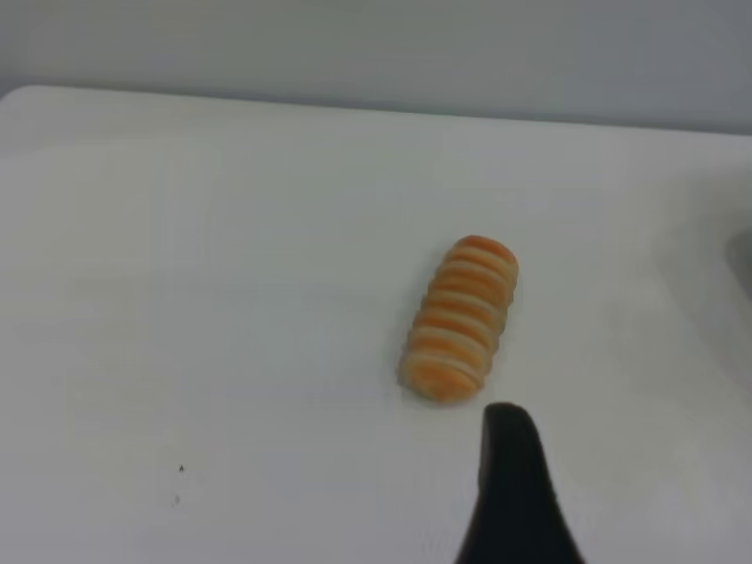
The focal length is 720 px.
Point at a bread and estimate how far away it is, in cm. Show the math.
Position in the image: (461, 319)
Endpoints: (420, 305), (500, 333)
Apparent size = √((500 − 420)² + (333 − 305)²) = 85 px
Physical size ≈ 6.3 cm
Distance = focal length × physical size ÷ apparent size = 720 × 6.3 ÷ 85 = 53.4 cm
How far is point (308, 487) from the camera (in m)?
0.48
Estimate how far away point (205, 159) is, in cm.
64.1
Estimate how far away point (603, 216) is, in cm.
65.1
